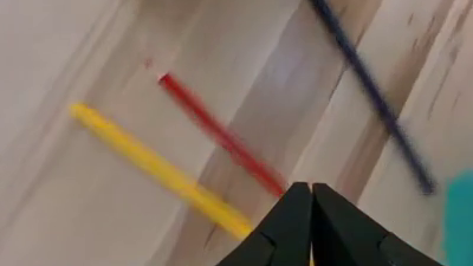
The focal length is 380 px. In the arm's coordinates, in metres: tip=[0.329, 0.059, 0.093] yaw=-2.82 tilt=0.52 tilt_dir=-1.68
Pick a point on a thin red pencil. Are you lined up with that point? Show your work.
Thin red pencil: at (264, 174)
Spot straight below the gripper: (256, 192)
Offset right in the image ≈ 0.004 m
Offset up in the image ≈ 0.010 m
Image right, in the arm's axes = (cos(yaw), sin(yaw)) = (cos(-2.82), sin(-2.82)) = (-0.949, -0.316)
Image up, in the arm's axes = (-sin(yaw), cos(yaw)) = (0.316, -0.949)
Move = offset right × image right + offset up × image up = 0.004 × (-0.949, -0.316) + 0.010 × (0.316, -0.949) = (-0.001, -0.011) m
Target = tip + move = (0.329, 0.059) + (-0.001, -0.011) = (0.328, 0.048) m
Length of the move = √((-0.001)² + (-0.011)²) = 0.011 m
Lined up (within 0.02 m)? 0.011 < 0.02, so yes
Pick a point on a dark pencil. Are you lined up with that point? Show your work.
Dark pencil: at (322, 8)
Spot straight below the gripper: (256, 192)
Offset right in the image ≈ 0.038 m
Offset up in the image ≈ 0.108 m
Image right, in the arm's axes = (cos(yaw), sin(yaw)) = (cos(-2.82), sin(-2.82)) = (-0.949, -0.316)
Image up, in the arm's axes = (-sin(yaw), cos(yaw)) = (0.316, -0.949)
Move = offset right × image right + offset up × image up = 0.038 × (-0.949, -0.316) + 0.108 × (0.316, -0.949) = (-0.002, -0.115) m
Target = tip + move = (0.329, 0.059) + (-0.002, -0.115) = (0.327, -0.056) m
Length of the move = √((-0.002)² + (-0.115)²) = 0.115 m
Lined up (within 0.02 m)? 0.115 ≥ 0.02, so no
